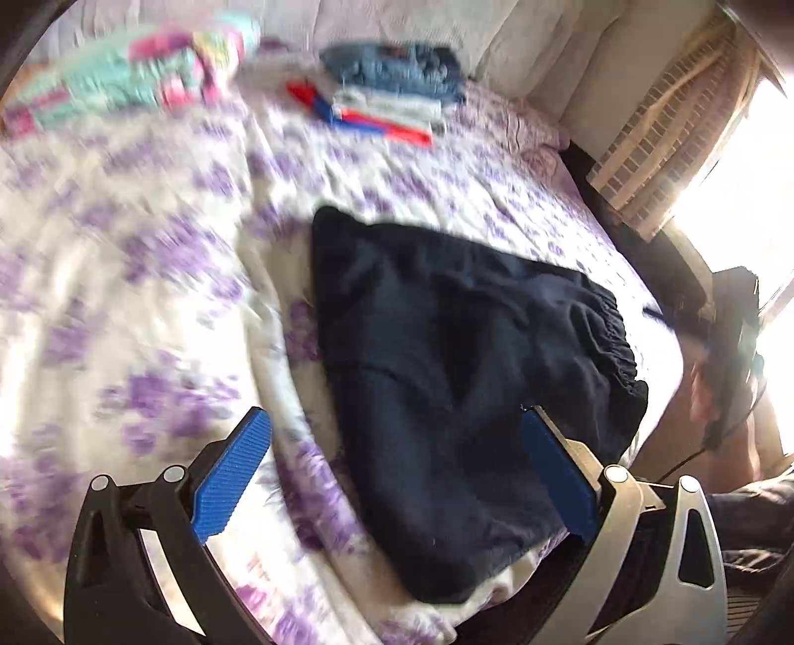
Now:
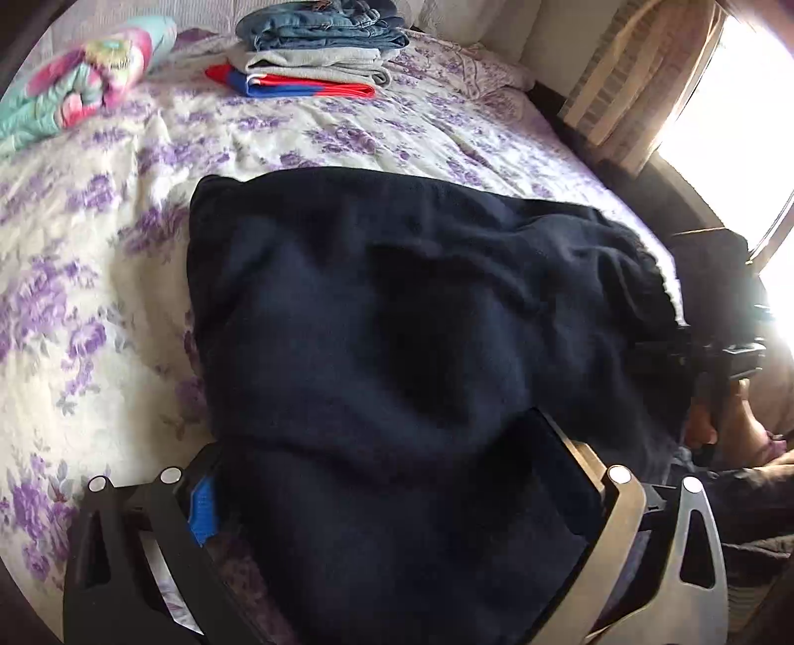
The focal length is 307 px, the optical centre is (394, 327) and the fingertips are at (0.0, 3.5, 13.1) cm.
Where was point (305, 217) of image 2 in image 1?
[396, 248]
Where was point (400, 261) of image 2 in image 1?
[450, 287]
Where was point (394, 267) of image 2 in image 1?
[446, 290]
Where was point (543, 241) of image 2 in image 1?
[536, 291]
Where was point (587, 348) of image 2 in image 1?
[561, 363]
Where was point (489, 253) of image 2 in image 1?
[503, 292]
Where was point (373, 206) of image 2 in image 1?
[435, 250]
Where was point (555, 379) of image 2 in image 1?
[541, 377]
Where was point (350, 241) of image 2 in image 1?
[421, 269]
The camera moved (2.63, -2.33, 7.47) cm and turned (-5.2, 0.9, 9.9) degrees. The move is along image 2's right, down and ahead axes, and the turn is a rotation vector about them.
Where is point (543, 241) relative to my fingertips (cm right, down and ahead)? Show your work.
Match in image 1: (536, 291)
Lens distortion: too large to triangulate
Depth ~ 13.6 cm
Right of the camera ~ 7.4 cm
Down from the camera ~ -4.3 cm
From the fingertips = (right, down, depth) - fingertips = (7.4, -4.3, 13.6) - (0.0, 3.5, 13.1) = (7.4, -7.8, 0.5) cm
Would the fingertips close on that exact spot? no
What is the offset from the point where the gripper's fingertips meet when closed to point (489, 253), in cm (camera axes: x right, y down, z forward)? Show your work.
Match in image 1: (503, 292)
Lens distortion: small
Without the rotation = (503, 292) rotated by (5.2, -0.9, -9.9) degrees = (489, 246)
Parallax in y = 246 - 253 = -7 px, too small to triangulate
Depth ~ 12.5 cm
Right of the camera ~ 4.1 cm
Down from the camera ~ -3.2 cm
From the fingertips = (right, down, depth) - fingertips = (4.1, -3.2, 12.5) - (0.0, 3.5, 13.1) = (4.1, -6.7, -0.6) cm
Would the fingertips close on that exact spot? no
